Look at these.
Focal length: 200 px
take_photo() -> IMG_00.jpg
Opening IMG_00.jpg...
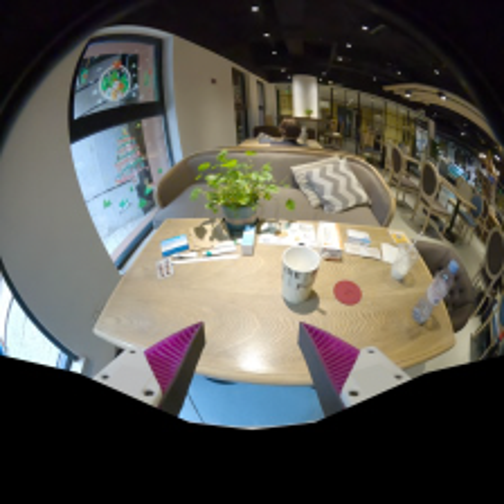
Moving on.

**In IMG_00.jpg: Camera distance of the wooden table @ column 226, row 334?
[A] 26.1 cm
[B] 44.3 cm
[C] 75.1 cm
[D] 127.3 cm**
B

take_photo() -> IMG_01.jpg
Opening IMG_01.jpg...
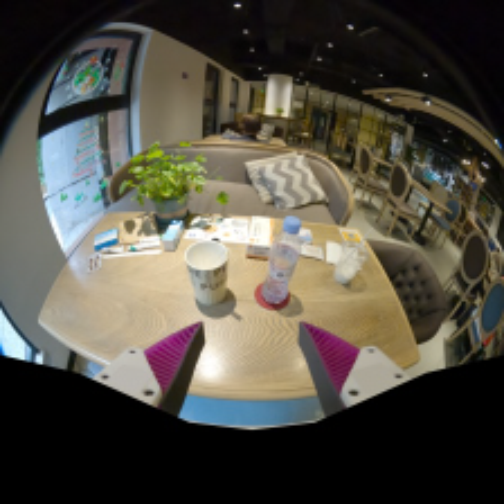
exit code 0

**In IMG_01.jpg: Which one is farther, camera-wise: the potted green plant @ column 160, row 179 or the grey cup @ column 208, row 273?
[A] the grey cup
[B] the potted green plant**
B

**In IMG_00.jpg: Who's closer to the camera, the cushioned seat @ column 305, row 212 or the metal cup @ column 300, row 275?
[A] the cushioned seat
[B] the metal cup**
B

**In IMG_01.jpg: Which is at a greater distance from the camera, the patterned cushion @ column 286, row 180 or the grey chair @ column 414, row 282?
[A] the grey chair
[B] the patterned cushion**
B

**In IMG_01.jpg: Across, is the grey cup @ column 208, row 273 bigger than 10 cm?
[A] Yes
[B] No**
B

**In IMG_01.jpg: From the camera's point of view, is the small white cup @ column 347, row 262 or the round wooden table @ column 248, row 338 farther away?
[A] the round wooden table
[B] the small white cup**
B

